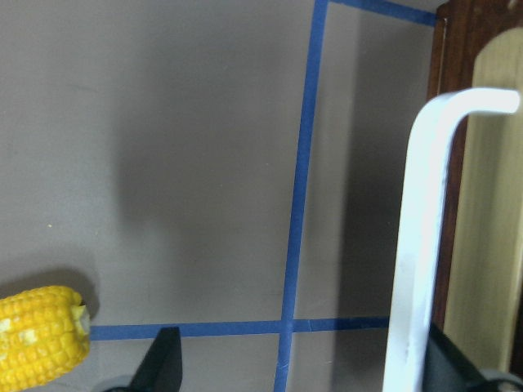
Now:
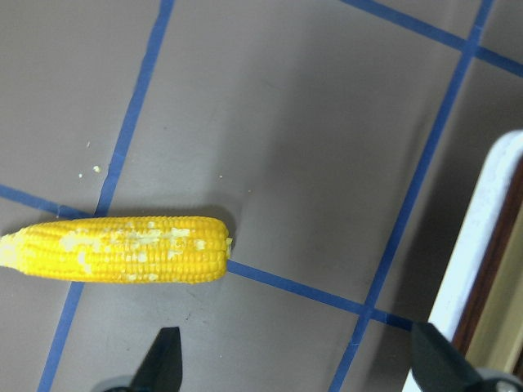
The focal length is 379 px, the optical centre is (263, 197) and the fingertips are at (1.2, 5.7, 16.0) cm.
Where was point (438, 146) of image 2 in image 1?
[315, 117]
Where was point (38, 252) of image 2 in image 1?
out of view
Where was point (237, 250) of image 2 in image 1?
[105, 311]
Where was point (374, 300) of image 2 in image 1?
[292, 311]
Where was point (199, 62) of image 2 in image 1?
out of view
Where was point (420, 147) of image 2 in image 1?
[295, 123]
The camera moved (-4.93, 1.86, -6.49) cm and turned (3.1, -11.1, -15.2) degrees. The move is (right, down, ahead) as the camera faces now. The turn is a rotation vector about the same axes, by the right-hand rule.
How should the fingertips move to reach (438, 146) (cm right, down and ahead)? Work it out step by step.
Same point in image 1: (315, 117)
Lens distortion: small
Without the rotation = (315, 117) rotated by (-3.1, 11.1, 15.2) degrees = (409, 161)
Parallax in x = 409 - 438 = -29 px
Pixels from centre = 409 - 263 = 146 px
Depth = (focal length * move right - pixels from centre * move ahead) / parallax = (379 * (-4.93) - 146 * (-6.49)) / (-29) = (-1868.47 - (-947.54)) / (-29) = -920.93 / (-29) = 31.8 cm
Right of the camera = (x - centre x) * depth / focal length = (438 - 263) * 31.8 / 379 = 14.7 cm
Down from the camera = (y - centre y) * depth / focal length = (146 - 197) * 31.8 / 379 = -4.3 cm
From the fingertips = (right, down, depth) - fingertips = (14.7, -4.3, 31.8) - (1.2, 5.7, 16.0) = (13.5, -10.0, 15.8) cm
Between the fingers? no
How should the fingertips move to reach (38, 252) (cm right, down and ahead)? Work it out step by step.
Same point in image 1: out of view, so can't triangulate
Estimated depth ~ 26.9 cm
Right of the camera = (x - centre x) * depth / focal length = (38 - 263) * 26.9 / 379 = -16.0 cm
Down from the camera = (y - centre y) * depth / focal length = (252 - 197) * 26.9 / 379 = 3.9 cm
From the fingertips = (right, down, depth) - fingertips = (-16.0, 3.9, 26.9) - (1.2, 5.7, 16.0) = (-17.2, -1.8, 10.9) cm
Between the fingers? no
